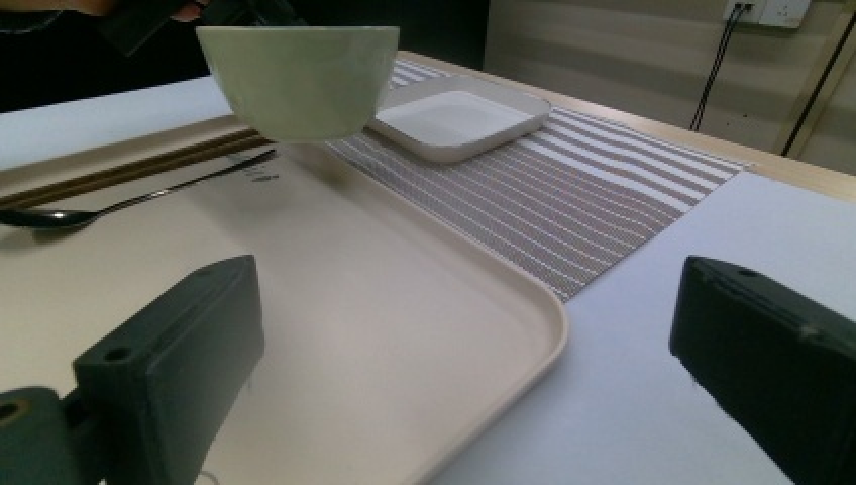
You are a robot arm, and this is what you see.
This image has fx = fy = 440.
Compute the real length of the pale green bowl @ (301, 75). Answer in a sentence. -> End to end, the pale green bowl @ (301, 75) spans about 9.9 cm.
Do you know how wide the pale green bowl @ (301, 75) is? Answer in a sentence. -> The span of the pale green bowl @ (301, 75) from edge to edge is 6.6 cm.
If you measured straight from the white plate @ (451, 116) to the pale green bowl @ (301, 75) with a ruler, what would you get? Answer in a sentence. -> Measured in 3D, the distance from the white plate @ (451, 116) to the pale green bowl @ (301, 75) is 21.1 cm.
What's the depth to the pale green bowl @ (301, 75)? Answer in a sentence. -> The depth of the pale green bowl @ (301, 75) is 24.3 cm.
